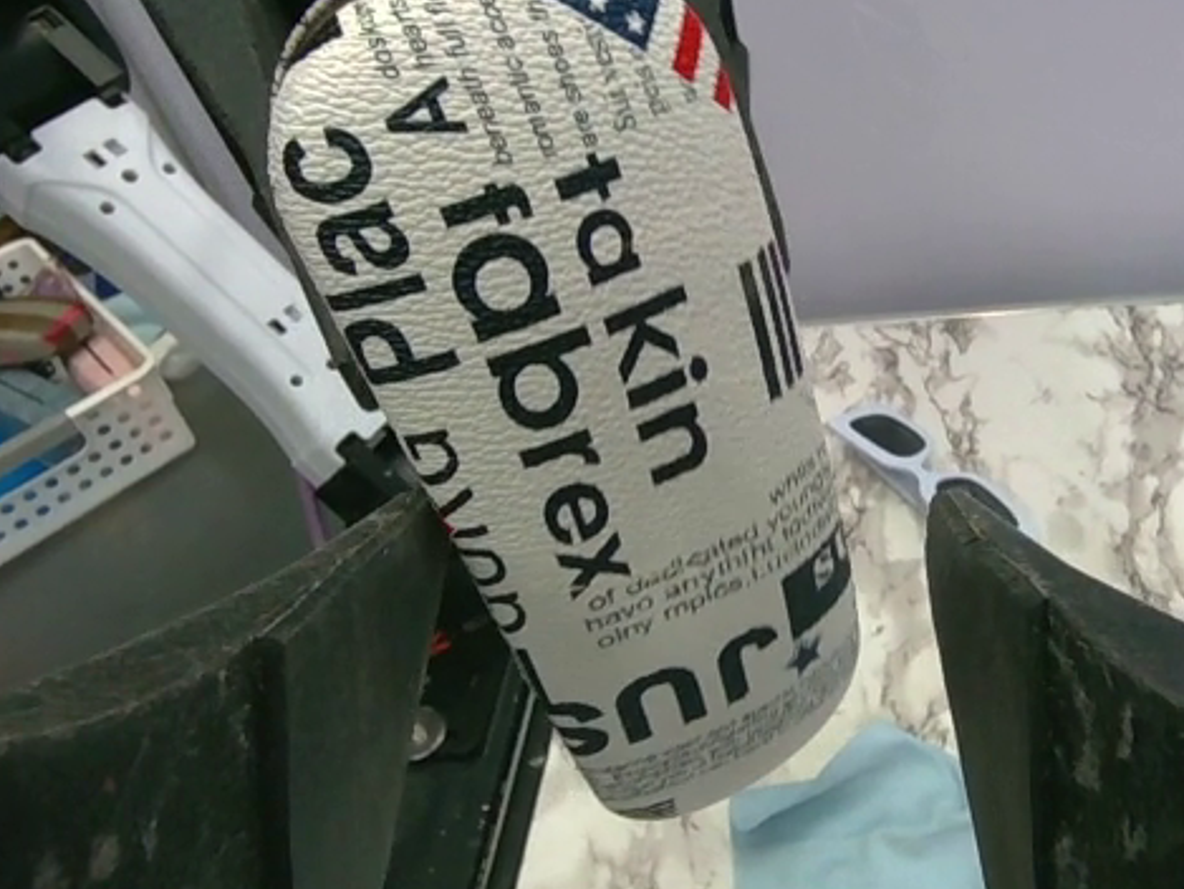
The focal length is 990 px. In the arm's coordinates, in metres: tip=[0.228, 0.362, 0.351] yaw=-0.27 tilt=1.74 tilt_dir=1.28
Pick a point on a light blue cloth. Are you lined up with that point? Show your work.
Light blue cloth: at (857, 857)
Spot straight below the gripper: (698, 513)
Error right in the image ≈ 0.015 m
Error up in the image ≈ 0.097 m (measured in the arm's xy plane; from this camera angle, the point appears below the landing spot)
Image right, in the arm's axes = (cos(yaw), sin(yaw)) = (cos(-0.27), sin(-0.27)) = (0.964, -0.267)
Image up, in the arm's axes = (-sin(yaw), cos(yaw)) = (0.267, 0.964)
Move = error right × image right + error up × image up = 0.015 × (0.964, -0.267) + 0.097 × (0.267, 0.964) = (0.040, 0.090) m
New position = tip + move = (0.228, 0.362) + (0.040, 0.090) = (0.268, 0.452) m
Distance to move = √(0.040² + 0.090²) = 0.098 m
Lined up (within 0.02 m)? 0.098 ≥ 0.02, so no
